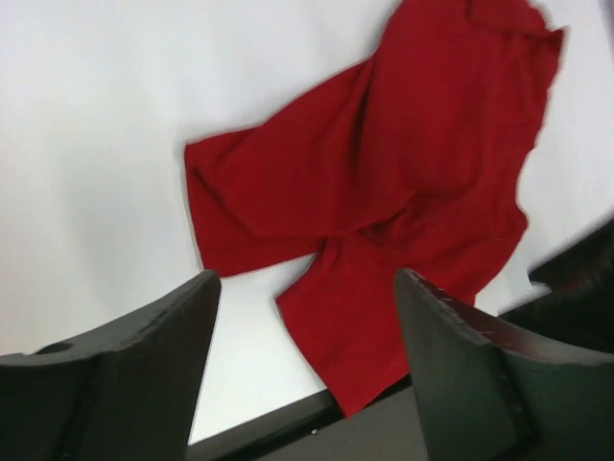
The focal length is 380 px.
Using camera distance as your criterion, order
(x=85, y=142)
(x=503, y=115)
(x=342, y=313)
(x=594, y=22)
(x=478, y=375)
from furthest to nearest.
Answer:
(x=594, y=22), (x=503, y=115), (x=342, y=313), (x=85, y=142), (x=478, y=375)

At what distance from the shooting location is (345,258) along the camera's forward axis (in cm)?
39.9

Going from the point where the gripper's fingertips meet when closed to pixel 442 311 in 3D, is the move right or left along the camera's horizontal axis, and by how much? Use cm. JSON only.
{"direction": "right", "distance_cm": 3.9}

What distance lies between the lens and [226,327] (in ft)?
1.18

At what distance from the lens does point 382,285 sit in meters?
0.41

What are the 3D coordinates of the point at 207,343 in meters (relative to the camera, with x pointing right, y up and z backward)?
(-0.035, -0.042, -0.136)

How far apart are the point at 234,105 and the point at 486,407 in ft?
1.19

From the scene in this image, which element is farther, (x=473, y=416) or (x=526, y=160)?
(x=526, y=160)

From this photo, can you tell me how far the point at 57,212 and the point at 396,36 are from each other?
400 millimetres

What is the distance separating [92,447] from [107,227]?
298 millimetres

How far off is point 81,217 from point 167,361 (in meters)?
0.28

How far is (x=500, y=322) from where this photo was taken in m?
0.09

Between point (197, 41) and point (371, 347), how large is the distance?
1.186 ft

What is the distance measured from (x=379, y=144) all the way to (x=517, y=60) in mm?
266

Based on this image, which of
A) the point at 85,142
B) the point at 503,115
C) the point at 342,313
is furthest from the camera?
the point at 503,115

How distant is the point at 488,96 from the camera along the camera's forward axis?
493 millimetres

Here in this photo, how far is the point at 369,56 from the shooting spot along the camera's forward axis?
442 millimetres

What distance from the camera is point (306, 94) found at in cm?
40.5

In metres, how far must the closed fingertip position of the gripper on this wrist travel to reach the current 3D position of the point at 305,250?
0.24

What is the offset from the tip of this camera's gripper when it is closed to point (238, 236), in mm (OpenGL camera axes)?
(-61, 8, -215)

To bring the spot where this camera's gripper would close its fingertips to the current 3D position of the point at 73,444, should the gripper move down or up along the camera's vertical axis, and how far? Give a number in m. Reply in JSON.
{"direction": "down", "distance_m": 0.020}

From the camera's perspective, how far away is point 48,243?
1.038ft

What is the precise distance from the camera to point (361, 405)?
1.292 ft

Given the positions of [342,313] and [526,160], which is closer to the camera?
[342,313]

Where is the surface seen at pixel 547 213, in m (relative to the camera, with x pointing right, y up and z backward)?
(0.342, 0.018, -0.521)

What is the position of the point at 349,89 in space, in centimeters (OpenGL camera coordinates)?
(5.1, 15.2, -42.0)

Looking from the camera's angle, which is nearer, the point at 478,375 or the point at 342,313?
the point at 478,375
